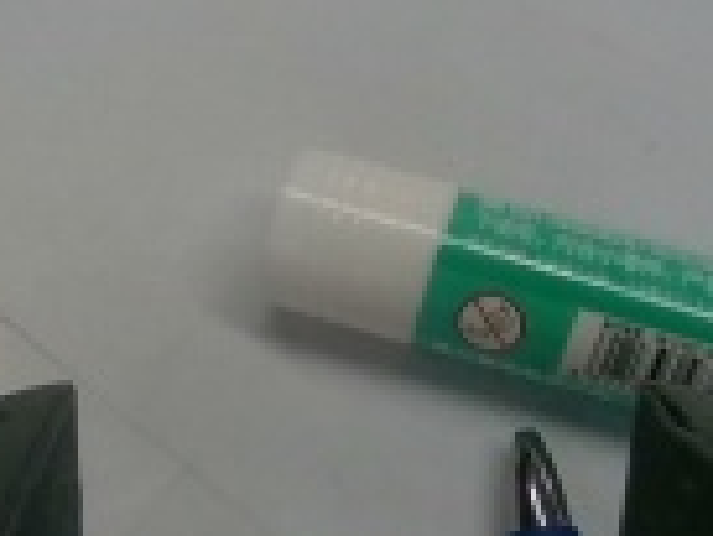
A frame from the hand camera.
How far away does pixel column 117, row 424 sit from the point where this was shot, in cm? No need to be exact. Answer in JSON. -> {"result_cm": 18}
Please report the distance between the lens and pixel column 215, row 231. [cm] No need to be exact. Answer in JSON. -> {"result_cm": 20}
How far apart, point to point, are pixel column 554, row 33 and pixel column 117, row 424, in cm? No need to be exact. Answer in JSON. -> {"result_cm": 11}
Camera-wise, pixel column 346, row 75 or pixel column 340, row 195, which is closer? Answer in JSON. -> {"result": "pixel column 340, row 195"}
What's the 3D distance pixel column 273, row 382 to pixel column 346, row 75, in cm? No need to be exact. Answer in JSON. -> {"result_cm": 6}
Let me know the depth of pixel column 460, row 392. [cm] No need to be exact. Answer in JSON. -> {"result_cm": 18}
